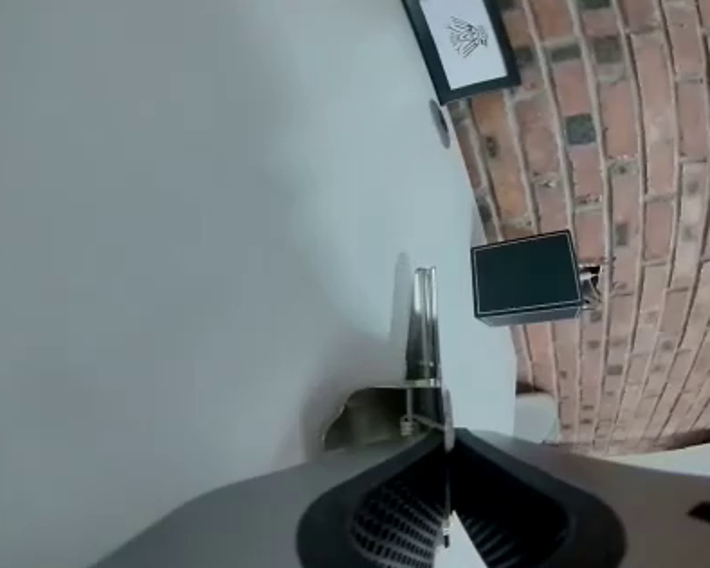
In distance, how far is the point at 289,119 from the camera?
4.66 inches

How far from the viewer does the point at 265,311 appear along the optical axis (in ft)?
0.32

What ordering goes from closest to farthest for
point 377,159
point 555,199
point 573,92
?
point 377,159
point 573,92
point 555,199

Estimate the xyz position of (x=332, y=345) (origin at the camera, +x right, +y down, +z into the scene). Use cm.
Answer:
(-1.0, 2.6, 11.9)

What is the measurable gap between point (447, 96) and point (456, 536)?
45.5 cm

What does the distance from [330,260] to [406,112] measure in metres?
0.17

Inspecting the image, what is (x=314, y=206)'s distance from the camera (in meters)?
0.12

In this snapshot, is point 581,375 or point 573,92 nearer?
point 573,92

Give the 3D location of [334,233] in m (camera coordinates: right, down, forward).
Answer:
(-0.010, -0.024, 0.132)

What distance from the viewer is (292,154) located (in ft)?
0.39

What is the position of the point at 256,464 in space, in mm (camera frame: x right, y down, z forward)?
(-35, 57, 81)

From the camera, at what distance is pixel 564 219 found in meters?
0.32

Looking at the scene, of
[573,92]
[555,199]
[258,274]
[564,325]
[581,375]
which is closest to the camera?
[258,274]

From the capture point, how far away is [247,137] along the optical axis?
0.10m

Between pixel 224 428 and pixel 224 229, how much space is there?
0.201 ft

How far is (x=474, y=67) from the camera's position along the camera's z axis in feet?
0.85

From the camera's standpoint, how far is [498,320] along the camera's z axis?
0.27 m

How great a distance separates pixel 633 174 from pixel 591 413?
2.154 feet

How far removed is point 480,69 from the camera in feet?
0.85

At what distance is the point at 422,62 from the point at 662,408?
0.96 m

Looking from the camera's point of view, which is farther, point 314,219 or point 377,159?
point 377,159

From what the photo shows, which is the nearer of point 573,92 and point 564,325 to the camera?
point 573,92

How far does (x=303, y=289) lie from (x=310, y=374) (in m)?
0.03
